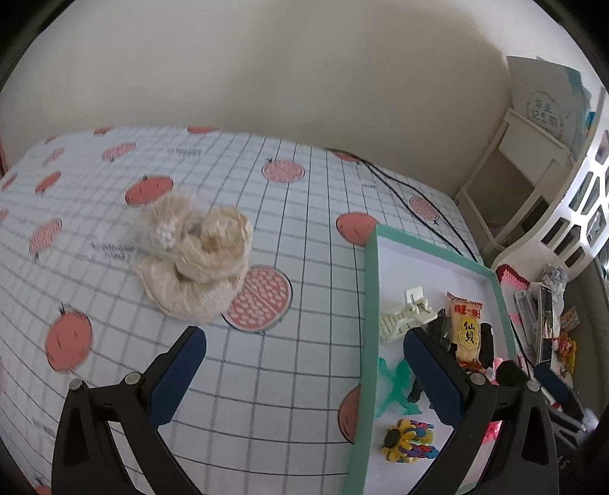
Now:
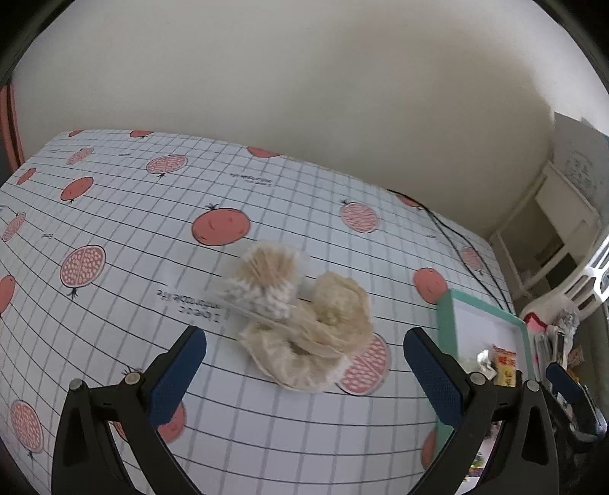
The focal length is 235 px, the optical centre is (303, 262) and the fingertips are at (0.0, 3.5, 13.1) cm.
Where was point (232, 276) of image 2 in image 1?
[140, 220]
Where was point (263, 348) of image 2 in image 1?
[151, 275]
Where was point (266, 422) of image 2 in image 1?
[150, 349]
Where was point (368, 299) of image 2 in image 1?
[249, 227]
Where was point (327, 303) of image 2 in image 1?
[210, 232]
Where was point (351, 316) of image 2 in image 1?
[230, 242]
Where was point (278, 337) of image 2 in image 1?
[165, 266]
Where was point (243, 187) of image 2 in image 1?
[175, 158]
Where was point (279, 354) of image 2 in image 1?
[162, 280]
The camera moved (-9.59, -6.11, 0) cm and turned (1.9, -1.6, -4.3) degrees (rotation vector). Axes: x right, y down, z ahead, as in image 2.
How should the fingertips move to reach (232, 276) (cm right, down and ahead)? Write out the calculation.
Match in image 1: (140, 220)
Lens distortion: too large to triangulate
Depth ≈ 20.0 cm
Right of the camera ≈ -6.2 cm
Down from the camera ≈ 1.3 cm
From the fingertips = (right, down, depth) - fingertips = (-6.2, 1.3, 20.0) - (0.0, 3.5, 13.1) = (-6.2, -2.2, 6.9) cm
Between the fingers? no
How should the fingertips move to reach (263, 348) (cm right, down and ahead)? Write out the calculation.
Match in image 1: (151, 275)
Lens distortion: too large to triangulate
Depth ≈ 17.5 cm
Right of the camera ≈ -3.2 cm
Down from the camera ≈ 6.8 cm
From the fingertips = (right, down, depth) - fingertips = (-3.2, 6.8, 17.5) - (0.0, 3.5, 13.1) = (-3.2, 3.3, 4.4) cm
Between the fingers? no
